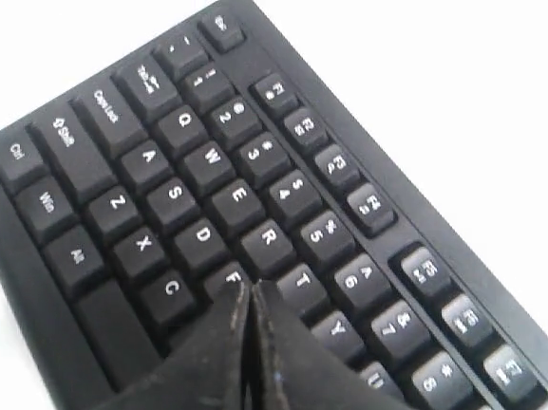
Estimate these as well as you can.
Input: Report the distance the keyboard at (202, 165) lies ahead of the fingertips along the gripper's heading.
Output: 66 mm
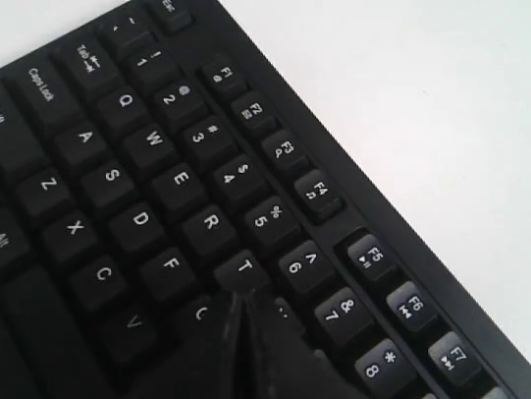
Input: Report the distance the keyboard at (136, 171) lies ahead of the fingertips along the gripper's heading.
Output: 60 mm
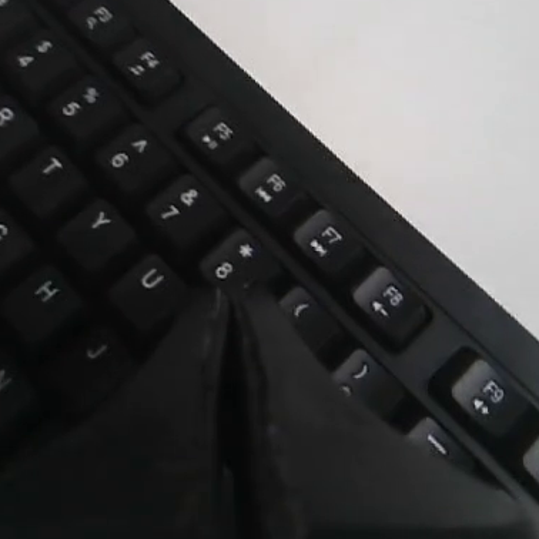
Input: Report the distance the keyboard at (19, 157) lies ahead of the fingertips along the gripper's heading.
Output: 60 mm
